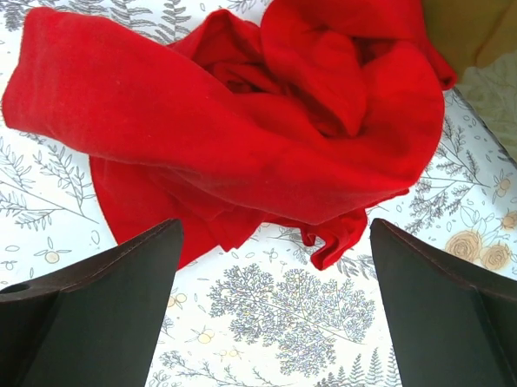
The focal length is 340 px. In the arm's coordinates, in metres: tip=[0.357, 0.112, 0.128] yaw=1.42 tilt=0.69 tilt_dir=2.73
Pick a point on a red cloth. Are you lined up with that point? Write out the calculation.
Red cloth: pixel (298, 121)
Spot straight below the gripper: (265, 209)
Gap right in the picture: about 0.019 m
Gap up in the picture: about 0.043 m
Picture right, in the arm's axes = (cos(yaw), sin(yaw)) = (cos(1.42), sin(1.42)) = (0.150, 0.989)
Picture up, in the arm's axes = (-sin(yaw), cos(yaw)) = (-0.989, 0.150)
Move = gap right * picture right + gap up * picture up = 0.019 * (0.150, 0.989) + 0.043 * (-0.989, 0.150) = (-0.040, 0.025) m
Target = tip + move = (0.357, 0.112) + (-0.040, 0.025) = (0.317, 0.137) m
Distance to move = sqrt((-0.040)^2 + 0.025^2) = 0.047 m
Lined up (within 0.02 m)? 0.047 >= 0.02, so no
